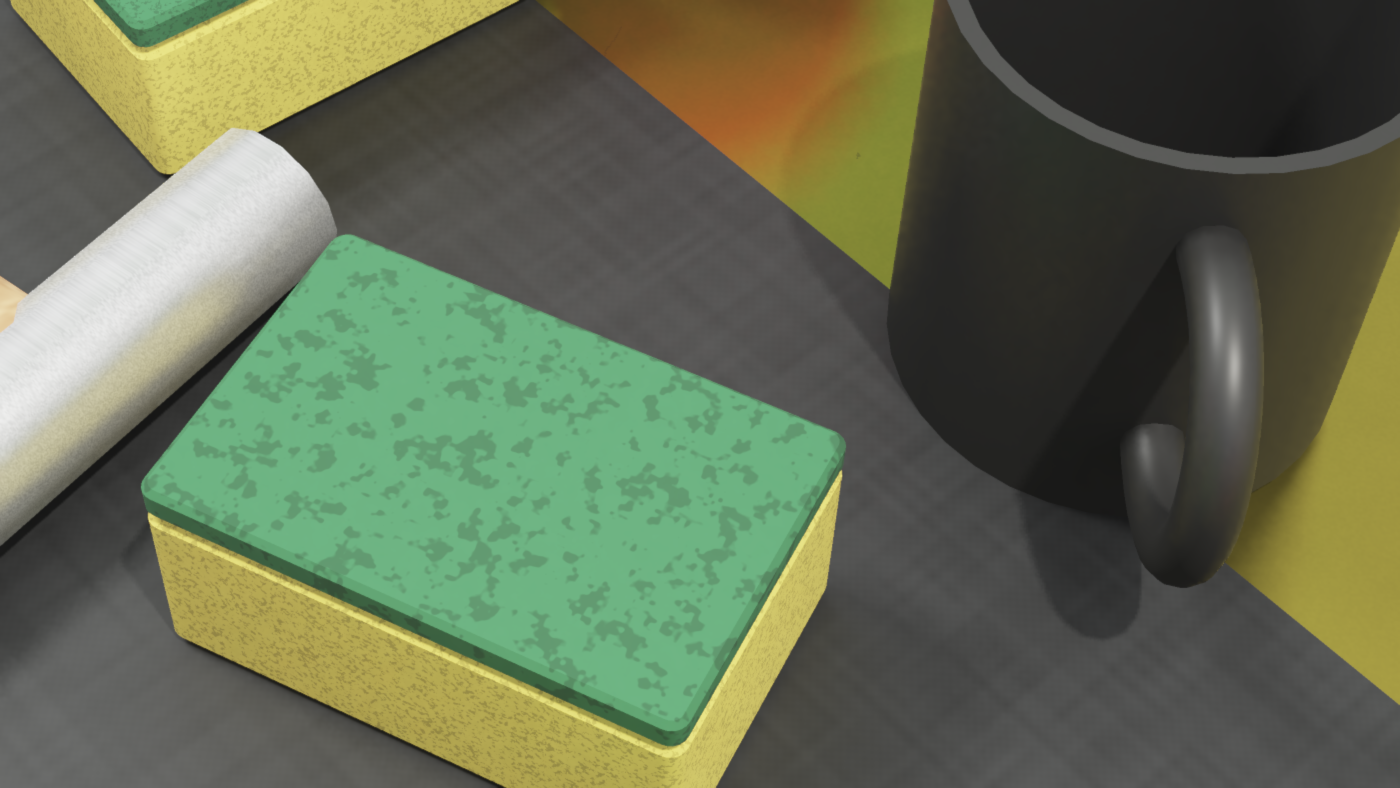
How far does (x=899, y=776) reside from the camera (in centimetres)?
36.7

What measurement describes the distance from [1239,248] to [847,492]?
85 millimetres

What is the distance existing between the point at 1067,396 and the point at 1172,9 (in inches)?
2.94

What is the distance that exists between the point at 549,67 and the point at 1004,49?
3.60 inches

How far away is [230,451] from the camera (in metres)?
0.350

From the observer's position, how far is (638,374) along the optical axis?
362 millimetres

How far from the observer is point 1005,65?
345 mm

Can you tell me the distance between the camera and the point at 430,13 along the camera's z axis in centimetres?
44.9

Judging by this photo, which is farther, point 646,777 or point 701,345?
point 701,345

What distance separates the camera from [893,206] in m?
0.440

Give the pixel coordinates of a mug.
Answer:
(1130, 233)

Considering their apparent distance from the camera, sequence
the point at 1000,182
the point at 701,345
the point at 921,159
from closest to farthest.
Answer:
the point at 1000,182
the point at 921,159
the point at 701,345

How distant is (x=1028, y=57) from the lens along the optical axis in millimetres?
413

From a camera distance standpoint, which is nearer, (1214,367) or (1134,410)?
(1214,367)

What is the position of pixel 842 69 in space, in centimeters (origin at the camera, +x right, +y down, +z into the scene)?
(2.7, -6.1, 46.1)

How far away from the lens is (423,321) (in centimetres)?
36.6

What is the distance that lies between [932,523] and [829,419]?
0.085 ft

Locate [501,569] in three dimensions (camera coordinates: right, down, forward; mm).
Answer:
(-27, 24, 340)
